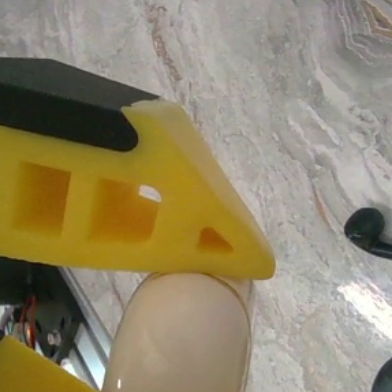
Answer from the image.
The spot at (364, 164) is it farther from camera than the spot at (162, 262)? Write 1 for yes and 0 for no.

1

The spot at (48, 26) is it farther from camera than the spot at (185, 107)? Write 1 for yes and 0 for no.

1

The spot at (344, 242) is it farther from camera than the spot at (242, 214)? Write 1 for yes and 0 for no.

1

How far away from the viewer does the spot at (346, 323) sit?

The spot at (346, 323) lies at roughly 9.3 inches from the camera.

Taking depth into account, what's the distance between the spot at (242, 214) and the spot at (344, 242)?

The segment joining the spot at (242, 214) and the spot at (344, 242) has a length of 6.3 inches.

